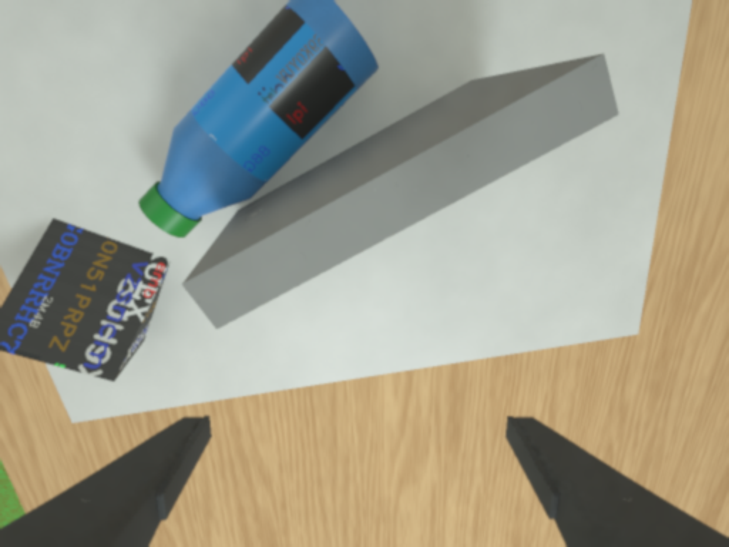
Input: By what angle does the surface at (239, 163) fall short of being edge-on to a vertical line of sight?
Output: 68 deg.
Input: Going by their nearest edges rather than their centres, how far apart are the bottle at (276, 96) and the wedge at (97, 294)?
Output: 3.3 cm.
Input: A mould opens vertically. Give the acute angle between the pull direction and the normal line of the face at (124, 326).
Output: 37 deg.
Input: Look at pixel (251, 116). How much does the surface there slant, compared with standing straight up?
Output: 88 deg.
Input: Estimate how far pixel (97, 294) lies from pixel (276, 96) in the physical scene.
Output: 15.9 cm.
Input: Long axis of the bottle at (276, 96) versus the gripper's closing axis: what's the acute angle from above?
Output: 43 deg.
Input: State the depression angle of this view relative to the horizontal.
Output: 68 deg.
